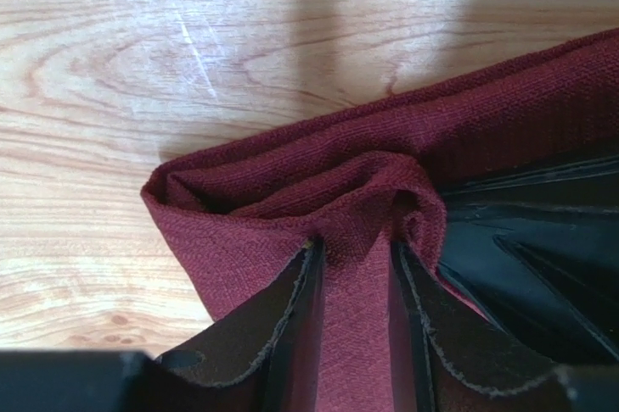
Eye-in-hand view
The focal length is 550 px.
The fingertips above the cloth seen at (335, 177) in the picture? No.
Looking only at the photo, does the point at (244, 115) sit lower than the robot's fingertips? No.
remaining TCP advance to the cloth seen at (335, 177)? 1.4 cm in the pointing direction.
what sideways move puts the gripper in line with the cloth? It comes to 0.6 cm to the left.
